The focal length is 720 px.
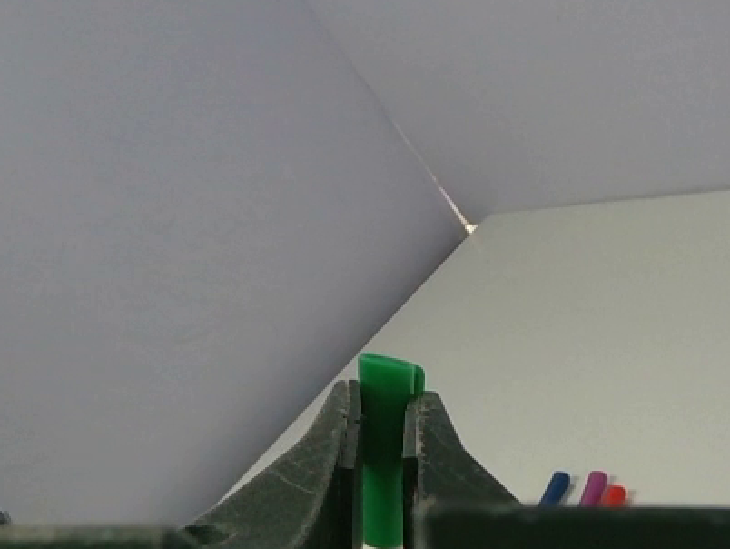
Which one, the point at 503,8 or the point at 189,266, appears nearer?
the point at 503,8

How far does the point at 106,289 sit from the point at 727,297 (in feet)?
1.946

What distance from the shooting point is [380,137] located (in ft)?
3.039

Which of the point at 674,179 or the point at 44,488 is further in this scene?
the point at 44,488

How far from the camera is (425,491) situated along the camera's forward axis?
8.7 centimetres

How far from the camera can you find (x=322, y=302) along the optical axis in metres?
0.885

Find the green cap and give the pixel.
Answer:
(387, 424)

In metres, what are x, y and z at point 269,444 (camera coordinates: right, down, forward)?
(-0.112, 0.202, 0.848)

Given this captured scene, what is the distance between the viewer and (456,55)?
77.5cm

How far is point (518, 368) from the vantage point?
0.624 meters

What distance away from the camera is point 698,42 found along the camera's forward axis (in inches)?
22.41

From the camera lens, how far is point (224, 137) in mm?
824

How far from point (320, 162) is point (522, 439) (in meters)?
0.464

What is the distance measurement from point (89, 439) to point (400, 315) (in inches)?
14.37

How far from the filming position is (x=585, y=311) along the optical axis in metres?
0.628

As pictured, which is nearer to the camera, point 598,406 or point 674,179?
point 598,406

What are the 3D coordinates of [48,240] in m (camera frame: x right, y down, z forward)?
(-0.312, -0.032, 0.734)

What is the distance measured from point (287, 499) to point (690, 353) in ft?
1.588
